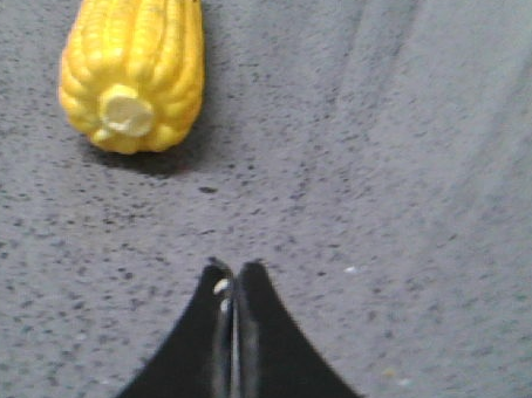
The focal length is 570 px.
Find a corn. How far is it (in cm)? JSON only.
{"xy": [133, 55], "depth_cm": 18.2}
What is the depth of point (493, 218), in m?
0.22
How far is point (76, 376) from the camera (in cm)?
14.2
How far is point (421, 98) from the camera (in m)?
0.29
